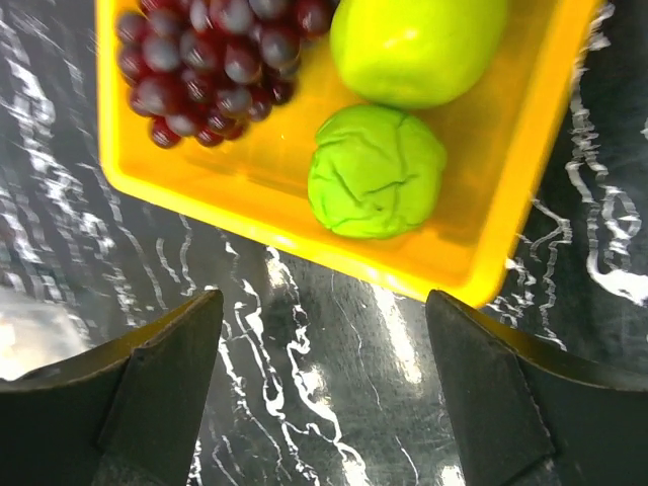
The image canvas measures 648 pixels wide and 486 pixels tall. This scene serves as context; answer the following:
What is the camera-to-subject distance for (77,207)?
380mm

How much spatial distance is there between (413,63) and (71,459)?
0.162 m

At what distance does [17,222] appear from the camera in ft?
1.424

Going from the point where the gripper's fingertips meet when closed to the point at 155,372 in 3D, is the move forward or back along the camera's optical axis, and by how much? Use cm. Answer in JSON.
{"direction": "back", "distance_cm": 5.9}

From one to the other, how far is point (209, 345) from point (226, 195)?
13.6cm

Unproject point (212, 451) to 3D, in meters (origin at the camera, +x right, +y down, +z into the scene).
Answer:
(-0.114, 0.200, 0.387)

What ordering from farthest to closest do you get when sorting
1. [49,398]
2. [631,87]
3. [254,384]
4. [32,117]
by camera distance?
[32,117]
[254,384]
[631,87]
[49,398]

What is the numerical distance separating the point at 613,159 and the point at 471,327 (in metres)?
0.147

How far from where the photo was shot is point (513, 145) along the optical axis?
15.2 centimetres

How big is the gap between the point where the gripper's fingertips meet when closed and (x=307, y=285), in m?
0.138

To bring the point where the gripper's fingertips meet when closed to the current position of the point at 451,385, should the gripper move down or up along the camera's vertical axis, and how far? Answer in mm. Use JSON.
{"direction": "down", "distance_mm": 22}

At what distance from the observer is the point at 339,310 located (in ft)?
0.920

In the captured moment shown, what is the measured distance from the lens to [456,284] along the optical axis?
0.177 meters

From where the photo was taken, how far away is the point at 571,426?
0.061 metres

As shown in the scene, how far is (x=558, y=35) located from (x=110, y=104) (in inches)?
9.38

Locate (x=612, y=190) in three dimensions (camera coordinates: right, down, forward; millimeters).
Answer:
(140, -28, 193)

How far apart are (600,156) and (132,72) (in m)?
0.244

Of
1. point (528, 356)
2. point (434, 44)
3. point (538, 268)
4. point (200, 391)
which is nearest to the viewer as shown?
point (528, 356)

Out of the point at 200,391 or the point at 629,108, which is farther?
the point at 629,108

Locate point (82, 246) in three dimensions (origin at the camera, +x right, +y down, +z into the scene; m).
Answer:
(-0.246, -0.001, 0.393)

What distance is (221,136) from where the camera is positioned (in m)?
0.242

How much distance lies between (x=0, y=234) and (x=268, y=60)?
446 mm

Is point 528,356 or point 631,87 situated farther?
point 631,87

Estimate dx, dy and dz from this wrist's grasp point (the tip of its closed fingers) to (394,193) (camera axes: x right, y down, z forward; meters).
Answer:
(0.031, -0.043, 0.027)

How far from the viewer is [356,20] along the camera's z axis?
157 millimetres

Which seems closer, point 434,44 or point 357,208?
point 434,44

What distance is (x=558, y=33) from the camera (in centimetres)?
13.6
